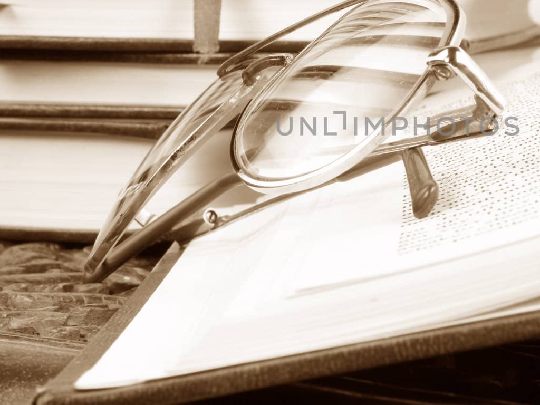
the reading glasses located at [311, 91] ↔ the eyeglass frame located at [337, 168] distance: 3 centimeters
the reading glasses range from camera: 29 centimeters
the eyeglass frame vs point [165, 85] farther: Point [165, 85]
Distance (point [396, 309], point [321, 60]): 9 centimeters
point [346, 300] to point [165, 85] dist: 16 centimeters
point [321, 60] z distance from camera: 30 centimeters
